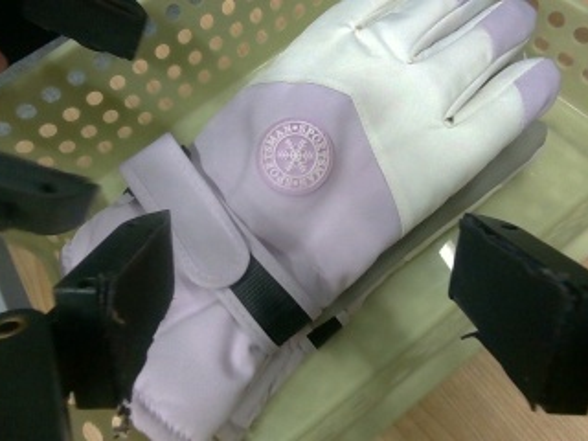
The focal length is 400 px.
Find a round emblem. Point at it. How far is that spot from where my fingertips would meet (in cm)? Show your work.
Where the fingertips would meet: at (304, 243), depth ≈ 11.2 cm
Round emblem: at (296, 147), depth ≈ 15.3 cm
Ahead = object depth - fingertip depth = 15.3 - 11.2 = 4.1 cm
Right of the fingertips ≈ 0.0 cm
Down from the fingertips ≈ -3.4 cm
Straight-line distance = √(ahead² + right² + down²) = √(4.1² + 0.0² + (-3.4)²) = 5.3 cm
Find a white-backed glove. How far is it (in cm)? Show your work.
Pixel: (388, 105)
Edges: (226, 107), (374, 258)
Size in pixels = √((374 - 226)² + (258 - 107)²) = 211 px
Actual size ≈ 9.0 cm
Distance from the camera = focal length · actual size / size in pixels = 400 · 9.0 / 211 = 17.1 cm
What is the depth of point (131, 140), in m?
0.246
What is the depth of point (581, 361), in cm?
6.8
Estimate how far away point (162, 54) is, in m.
0.219
